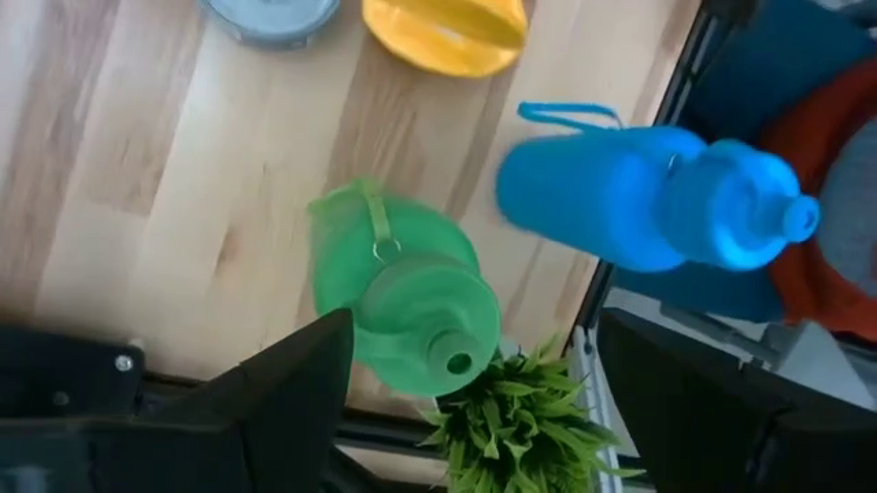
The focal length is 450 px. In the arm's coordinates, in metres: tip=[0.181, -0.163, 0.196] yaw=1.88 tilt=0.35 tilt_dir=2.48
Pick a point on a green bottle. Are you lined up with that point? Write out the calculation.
Green bottle: pixel (409, 308)
Spot straight below the gripper: (449, 301)
Error right in the picture ≈ -0.011 m
Error up in the picture ≈ -0.003 m
Picture right, in the arm's axes = (cos(yaw), sin(yaw)) = (cos(1.88), sin(1.88)) = (-0.304, 0.953)
Picture up, in the arm's axes = (-sin(yaw), cos(yaw)) = (-0.953, -0.304)
Move = error right × picture right + error up × picture up = -0.011 × (-0.304, 0.953) + (-0.003) × (-0.953, -0.304) = (0.006, -0.010) m
New position = tip + move = (0.181, -0.163) + (0.006, -0.010) = (0.187, -0.173) m
Length of the move = √(0.006² + (-0.010)²) = 0.012 m
Lined up (within 0.02 m)? 0.012 < 0.02, so yes
